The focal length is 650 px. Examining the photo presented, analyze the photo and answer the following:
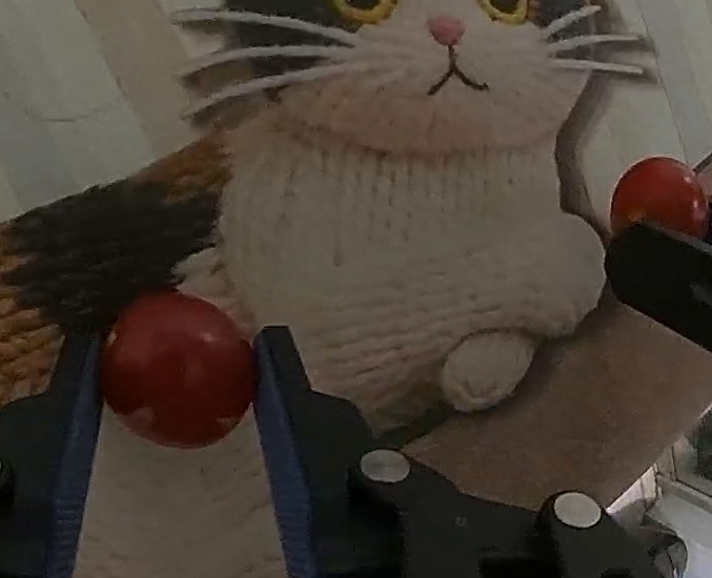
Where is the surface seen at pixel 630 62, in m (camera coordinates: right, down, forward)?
(0.083, -0.059, 0.166)

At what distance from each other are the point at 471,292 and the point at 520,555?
8.2cm

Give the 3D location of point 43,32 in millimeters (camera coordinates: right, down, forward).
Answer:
(-60, -50, 108)

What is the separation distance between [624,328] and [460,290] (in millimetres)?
61

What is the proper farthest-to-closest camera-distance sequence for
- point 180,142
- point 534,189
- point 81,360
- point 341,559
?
point 534,189
point 180,142
point 81,360
point 341,559

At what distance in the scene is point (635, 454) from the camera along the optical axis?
0.189 meters

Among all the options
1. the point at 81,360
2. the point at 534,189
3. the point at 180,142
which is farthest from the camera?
the point at 534,189

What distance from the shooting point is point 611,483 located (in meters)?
0.187

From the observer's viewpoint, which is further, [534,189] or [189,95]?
[534,189]

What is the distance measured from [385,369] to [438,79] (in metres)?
0.066

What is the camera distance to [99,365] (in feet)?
0.358

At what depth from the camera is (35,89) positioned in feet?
0.359

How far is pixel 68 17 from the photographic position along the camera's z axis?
0.109 m

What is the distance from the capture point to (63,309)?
11.9cm

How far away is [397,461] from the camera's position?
0.088m

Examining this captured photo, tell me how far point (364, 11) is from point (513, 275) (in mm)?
72

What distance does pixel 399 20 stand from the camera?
136mm

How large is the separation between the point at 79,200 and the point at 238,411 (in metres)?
0.052

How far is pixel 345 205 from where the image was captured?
13.8 centimetres

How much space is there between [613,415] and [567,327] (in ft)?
0.124

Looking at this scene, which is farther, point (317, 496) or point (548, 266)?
point (548, 266)

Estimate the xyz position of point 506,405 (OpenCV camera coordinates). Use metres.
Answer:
(0.040, 0.031, 0.164)

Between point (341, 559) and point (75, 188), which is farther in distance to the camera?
point (75, 188)
